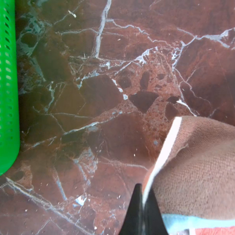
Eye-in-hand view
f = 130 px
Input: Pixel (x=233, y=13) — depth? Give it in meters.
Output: about 0.123 m
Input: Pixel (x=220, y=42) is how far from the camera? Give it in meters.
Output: about 0.126 m
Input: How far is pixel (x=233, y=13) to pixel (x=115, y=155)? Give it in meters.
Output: about 0.199 m
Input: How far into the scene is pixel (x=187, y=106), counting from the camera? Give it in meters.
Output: about 0.134 m
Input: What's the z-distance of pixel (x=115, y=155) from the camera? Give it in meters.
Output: about 0.153 m
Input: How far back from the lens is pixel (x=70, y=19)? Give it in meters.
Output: about 0.171 m
